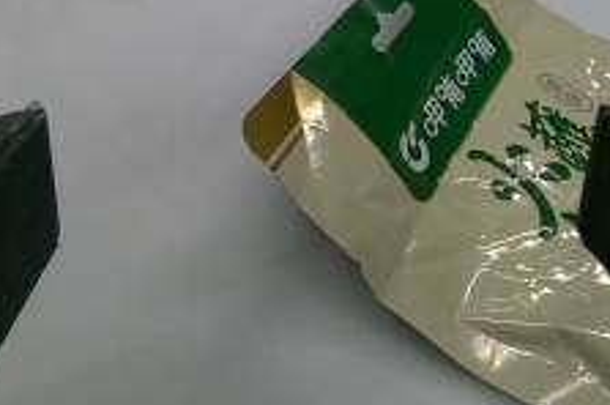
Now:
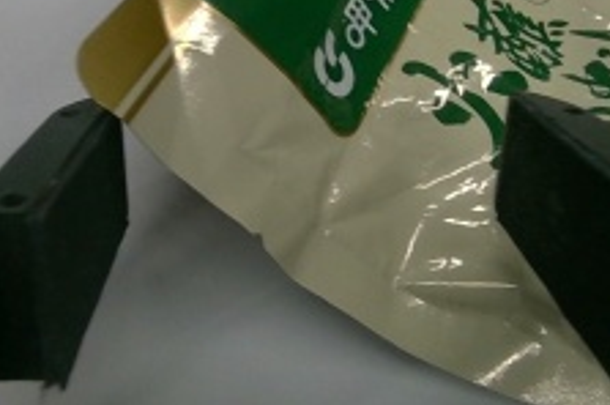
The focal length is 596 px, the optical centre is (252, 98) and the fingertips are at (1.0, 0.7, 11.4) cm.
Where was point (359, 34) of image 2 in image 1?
[434, 125]
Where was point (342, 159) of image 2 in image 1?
[419, 218]
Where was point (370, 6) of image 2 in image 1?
[443, 106]
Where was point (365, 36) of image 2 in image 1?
[438, 128]
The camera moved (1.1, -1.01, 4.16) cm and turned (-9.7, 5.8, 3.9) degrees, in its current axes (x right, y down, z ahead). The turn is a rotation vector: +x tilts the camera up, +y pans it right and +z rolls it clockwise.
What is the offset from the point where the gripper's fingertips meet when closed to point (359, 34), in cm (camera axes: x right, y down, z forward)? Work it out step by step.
In image 1: (434, 125)
Lens distortion: small
Without the rotation = (434, 125) rotated by (9.7, -5.8, -3.9) degrees = (369, 14)
Parallax in y = 14 - 34 = -20 px
Pixels from centre = 14 - 98 = -84 px
Depth = (focal length * move down - pixels from centre * move ahead) / parallax = (596 * (-1.01) - (-84) * 4.16) / (-20) = (-601.96 - (-349.44)) / (-20) = -252.52 / (-20) = 12.6 cm
Right of the camera = (x - centre x) * depth / focal length = (359 - 252) * 12.6 / 596 = 2.3 cm
Down from the camera = (y - centre y) * depth / focal length = (34 - 98) * 12.6 / 596 = -1.4 cm
From the fingertips = (right, down, depth) - fingertips = (2.3, -1.4, 12.6) - (1.0, 0.7, 11.4) = (1.3, -2.1, 1.2) cm
Between the fingers? no
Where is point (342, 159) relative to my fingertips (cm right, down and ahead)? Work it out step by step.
In image 1: (419, 218)
Lens distortion: small
Without the rotation = (419, 218) rotated by (9.7, -5.8, -3.9) degrees = (357, 105)
Parallax in y = 105 - 159 = -54 px
Pixels from centre = 105 - 98 = 7 px
Depth = (focal length * move down - pixels from centre * move ahead) / parallax = (596 * (-1.01) - 7 * 4.16) / (-54) = (-601.96 - 29.12) / (-54) = -631.08 / (-54) = 11.7 cm
Right of the camera = (x - centre x) * depth / focal length = (342 - 252) * 11.7 / 596 = 1.8 cm
Down from the camera = (y - centre y) * depth / focal length = (159 - 98) * 11.7 / 596 = 1.2 cm
From the fingertips = (right, down, depth) - fingertips = (1.8, 1.2, 11.7) - (1.0, 0.7, 11.4) = (0.8, 0.5, 0.3) cm
Between the fingers? yes
